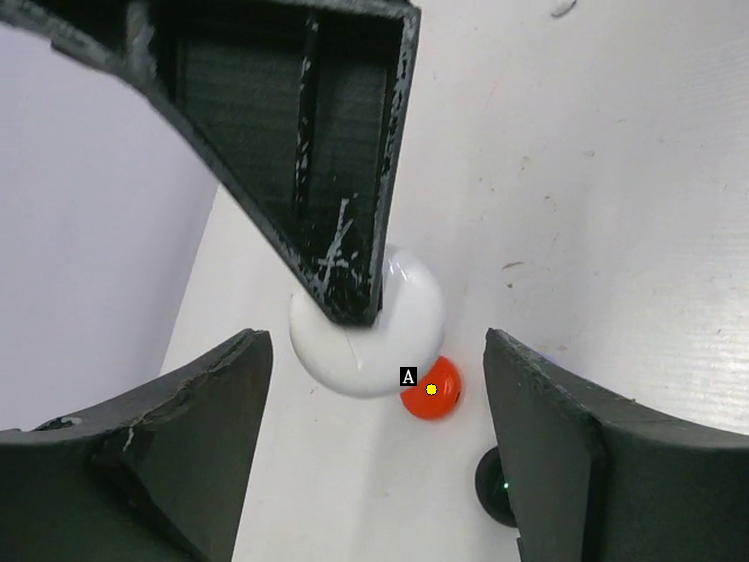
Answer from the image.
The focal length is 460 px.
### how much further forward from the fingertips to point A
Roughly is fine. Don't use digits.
Three inches

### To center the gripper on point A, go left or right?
Right

